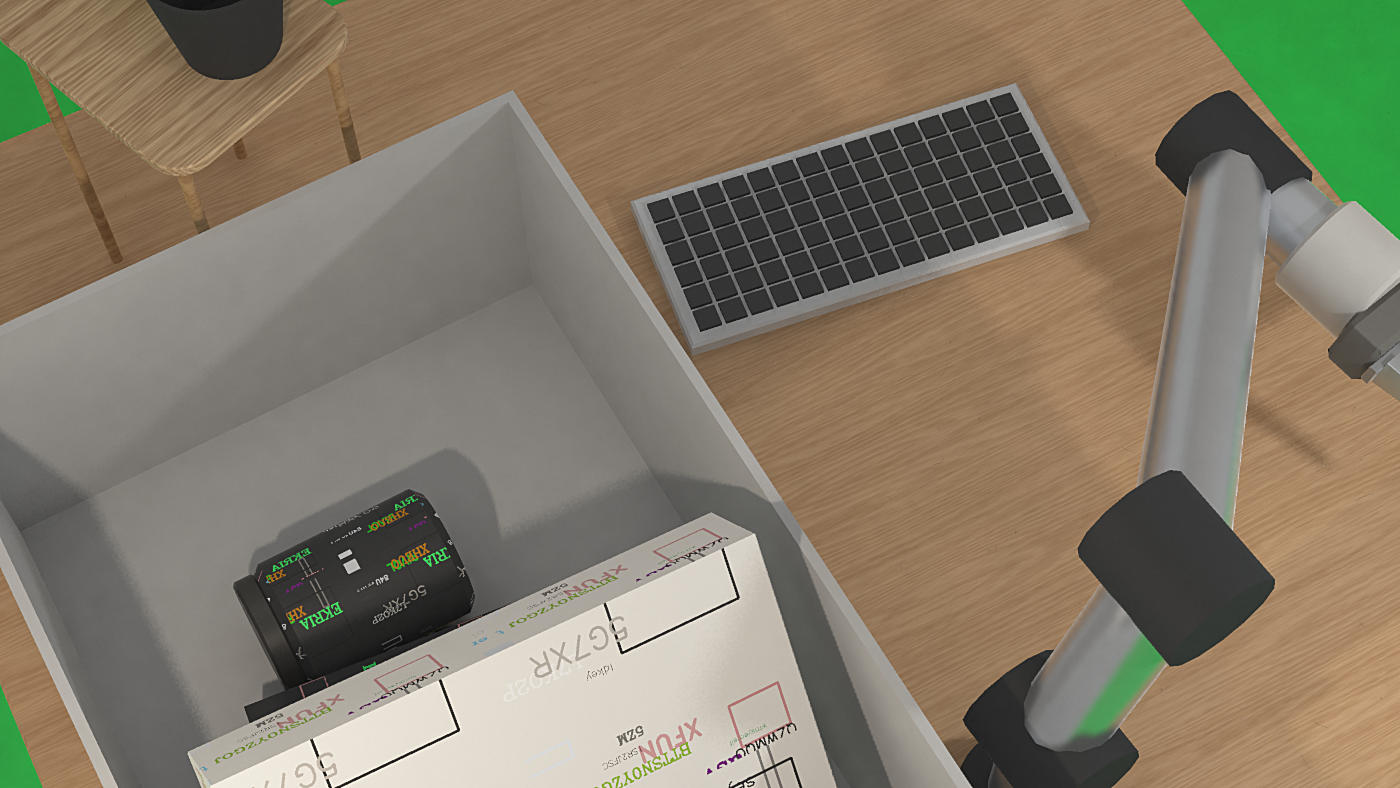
**From where the camera is, is the spot at <0, 698> the more distant one compared to the jar located at <356, 590>? Return a boolean.**
True

**Measure how far the spot at <850, 777> and the jar located at <356, 590> are from each other.**
0.33 m

**How far from the camera would you say the keyboard located at <856, 217> is?**
1.65 m

**camera to the spot at <442, 344> distance pls**
1.61 m

**Measure how far the keyboard located at <856, 217> and the spot at <357, 360> are from each other.**
0.37 m

**Find the real distance, not the image one, between the spot at <430, 74> and the spot at <442, 344>.**
0.24 m

**Quick check: how far is the spot at <0, 698> from the spot at <47, 495>?**
0.84 m

**Which is closer to where the photo was taken from, the spot at <850, 777> or the spot at <430, 74>?**
The spot at <850, 777>

